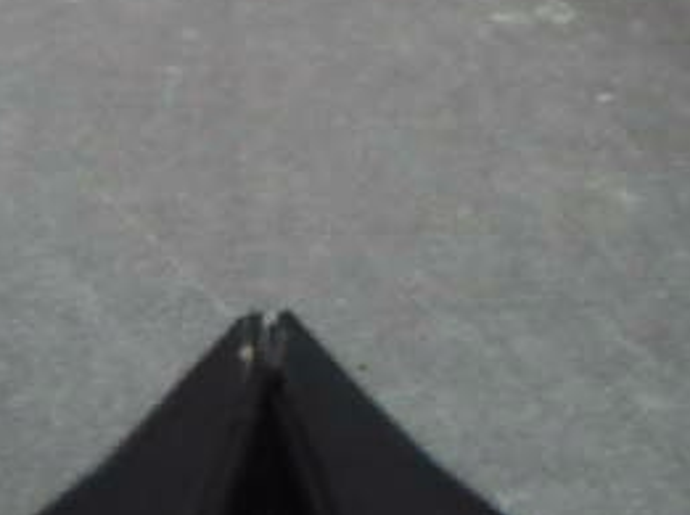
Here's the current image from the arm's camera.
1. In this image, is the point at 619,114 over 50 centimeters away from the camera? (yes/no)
no
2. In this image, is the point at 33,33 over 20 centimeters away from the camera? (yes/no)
yes
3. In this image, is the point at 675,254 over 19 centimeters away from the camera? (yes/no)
yes
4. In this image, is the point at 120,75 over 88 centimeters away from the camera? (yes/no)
no
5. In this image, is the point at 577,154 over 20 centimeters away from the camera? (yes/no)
yes
